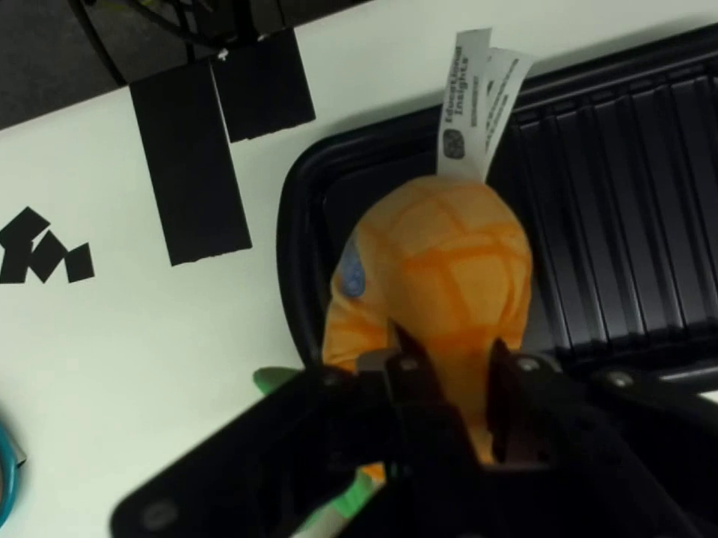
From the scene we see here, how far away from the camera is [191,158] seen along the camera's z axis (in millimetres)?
305

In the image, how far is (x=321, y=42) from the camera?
286mm

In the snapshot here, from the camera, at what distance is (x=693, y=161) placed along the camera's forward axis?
26.0 centimetres

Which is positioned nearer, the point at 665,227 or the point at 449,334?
the point at 449,334

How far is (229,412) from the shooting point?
31.4cm

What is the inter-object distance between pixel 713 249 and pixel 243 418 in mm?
245

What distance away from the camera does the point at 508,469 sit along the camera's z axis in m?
0.098

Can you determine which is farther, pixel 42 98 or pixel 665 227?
pixel 42 98

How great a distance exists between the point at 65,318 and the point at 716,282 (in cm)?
35.0

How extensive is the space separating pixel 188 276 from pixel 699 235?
0.261m

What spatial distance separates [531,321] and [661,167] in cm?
9.3

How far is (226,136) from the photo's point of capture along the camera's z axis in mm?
301

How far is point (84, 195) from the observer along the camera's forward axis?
31.7 cm

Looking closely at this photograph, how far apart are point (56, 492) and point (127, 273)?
148 mm

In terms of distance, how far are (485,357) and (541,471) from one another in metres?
0.043

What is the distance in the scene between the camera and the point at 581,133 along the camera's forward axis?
0.266 m

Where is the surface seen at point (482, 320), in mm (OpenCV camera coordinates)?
(32, 13, 145)

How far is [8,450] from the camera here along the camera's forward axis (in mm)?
328

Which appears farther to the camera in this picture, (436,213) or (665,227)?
(665,227)

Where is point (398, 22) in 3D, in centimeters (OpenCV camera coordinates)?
(1.9, -12.5, 27.8)

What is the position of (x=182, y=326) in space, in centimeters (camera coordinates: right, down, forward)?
(-10.3, 3.3, 31.4)

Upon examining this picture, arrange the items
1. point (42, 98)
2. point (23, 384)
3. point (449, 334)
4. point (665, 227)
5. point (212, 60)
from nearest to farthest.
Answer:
point (449, 334) < point (665, 227) < point (212, 60) < point (23, 384) < point (42, 98)

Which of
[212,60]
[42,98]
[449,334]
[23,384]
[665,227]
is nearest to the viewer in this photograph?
[449,334]
